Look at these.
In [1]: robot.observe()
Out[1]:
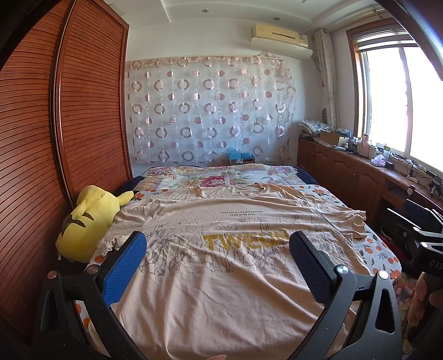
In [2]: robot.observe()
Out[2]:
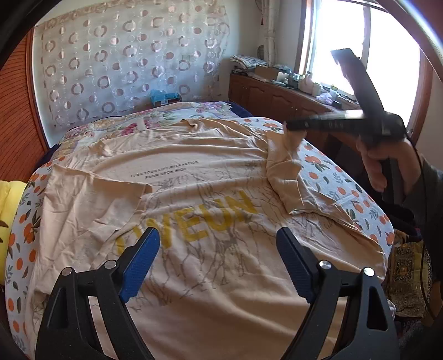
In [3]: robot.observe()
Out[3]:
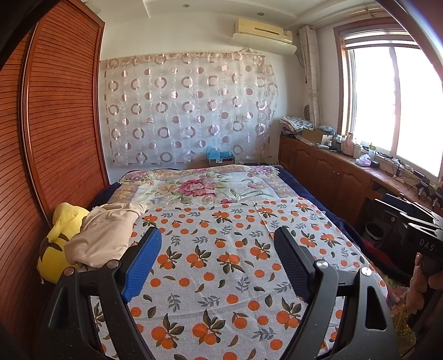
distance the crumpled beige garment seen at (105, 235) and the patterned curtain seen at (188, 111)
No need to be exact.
71 inches

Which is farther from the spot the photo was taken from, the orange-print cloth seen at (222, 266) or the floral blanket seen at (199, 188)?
the floral blanket

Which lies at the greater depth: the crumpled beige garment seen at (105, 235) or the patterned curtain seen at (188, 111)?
the patterned curtain

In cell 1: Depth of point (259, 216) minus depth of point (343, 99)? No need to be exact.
-42 inches

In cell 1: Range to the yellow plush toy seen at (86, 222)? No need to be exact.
18 inches

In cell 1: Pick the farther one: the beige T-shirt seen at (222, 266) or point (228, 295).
the beige T-shirt seen at (222, 266)

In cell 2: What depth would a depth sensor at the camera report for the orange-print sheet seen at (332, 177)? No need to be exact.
11 inches

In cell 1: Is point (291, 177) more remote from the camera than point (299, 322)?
yes

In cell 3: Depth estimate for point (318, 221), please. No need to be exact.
16 inches

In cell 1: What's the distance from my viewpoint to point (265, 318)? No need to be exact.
6 inches

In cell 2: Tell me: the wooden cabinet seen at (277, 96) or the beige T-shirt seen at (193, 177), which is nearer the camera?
the beige T-shirt

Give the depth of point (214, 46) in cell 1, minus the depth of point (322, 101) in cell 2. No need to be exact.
20 inches

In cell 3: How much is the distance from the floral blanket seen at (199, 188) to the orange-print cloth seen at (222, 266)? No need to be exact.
34 inches

